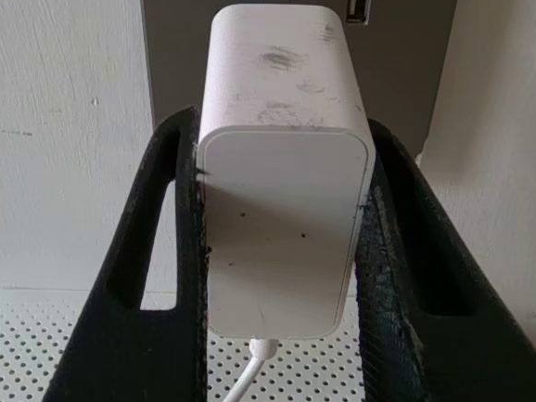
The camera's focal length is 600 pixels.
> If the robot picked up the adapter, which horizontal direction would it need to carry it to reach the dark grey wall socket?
right
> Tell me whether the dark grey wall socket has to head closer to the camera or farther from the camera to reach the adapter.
closer
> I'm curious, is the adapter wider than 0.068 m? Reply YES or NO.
NO
